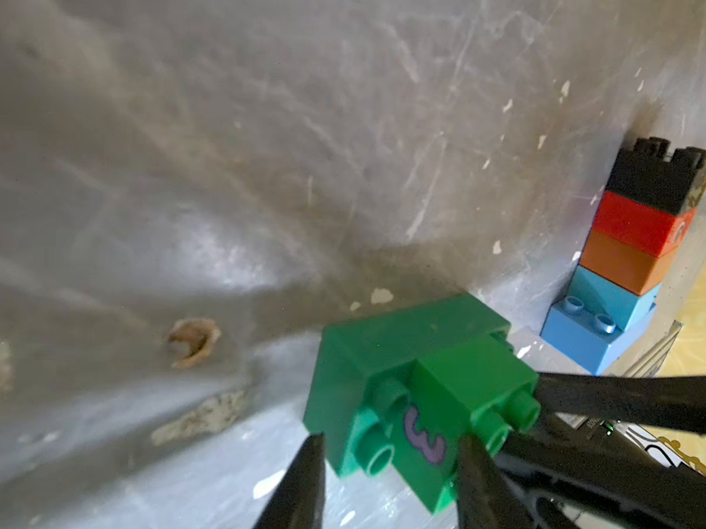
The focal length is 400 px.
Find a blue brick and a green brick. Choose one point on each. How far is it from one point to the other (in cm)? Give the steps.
Blue brick: at (606, 299), depth ≈ 19.9 cm
Green brick: at (427, 361), depth ≈ 10.5 cm
Gap in the image plane ≈ 9.9 cm
Depth gap = 19.9 − 10.5 = 9.4 cm
Straight-line distance = √(gap in the image plane² + depth gap²) = √(9.9² + 9.4²) = 13.7 cm
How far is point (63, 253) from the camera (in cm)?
6.1
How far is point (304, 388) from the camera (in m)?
0.108
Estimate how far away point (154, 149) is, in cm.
6.3
